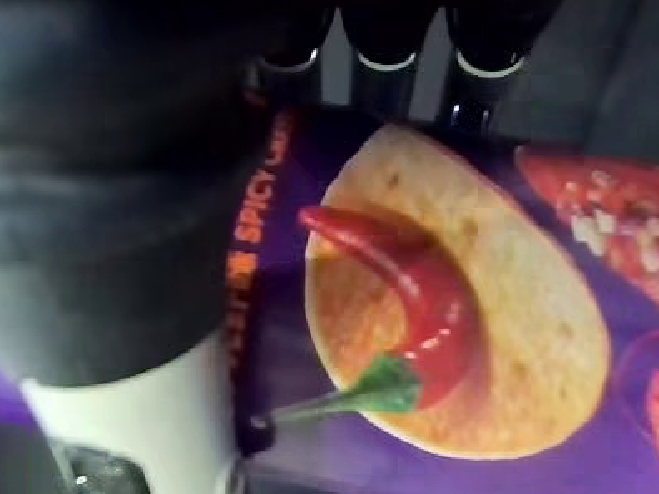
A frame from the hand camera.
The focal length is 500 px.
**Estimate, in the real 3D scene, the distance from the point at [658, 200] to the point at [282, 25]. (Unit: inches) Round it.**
3

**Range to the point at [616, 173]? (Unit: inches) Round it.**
4

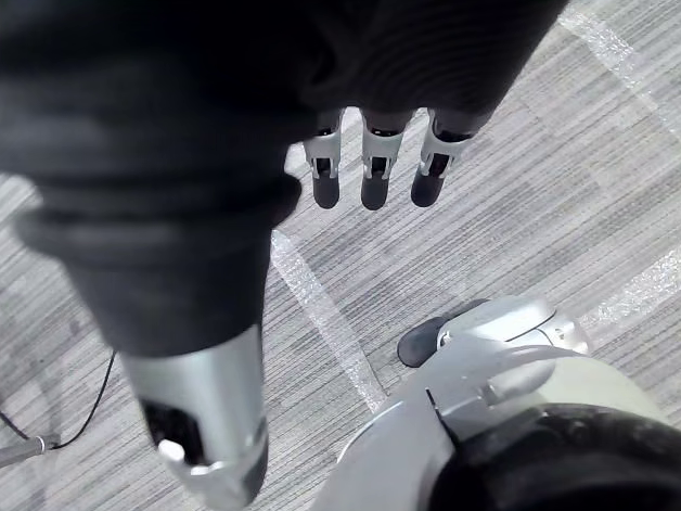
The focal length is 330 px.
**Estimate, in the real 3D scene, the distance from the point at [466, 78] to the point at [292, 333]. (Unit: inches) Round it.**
23

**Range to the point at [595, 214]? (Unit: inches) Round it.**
22

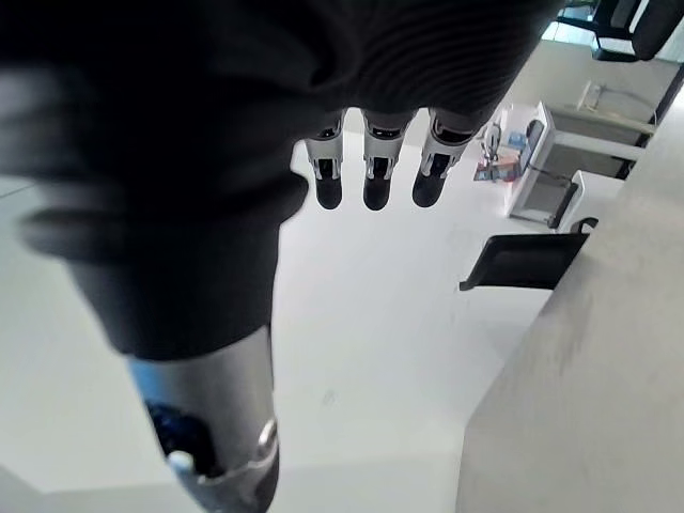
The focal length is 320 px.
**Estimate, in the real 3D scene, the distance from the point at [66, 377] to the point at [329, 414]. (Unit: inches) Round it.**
30

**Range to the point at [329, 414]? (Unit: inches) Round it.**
36

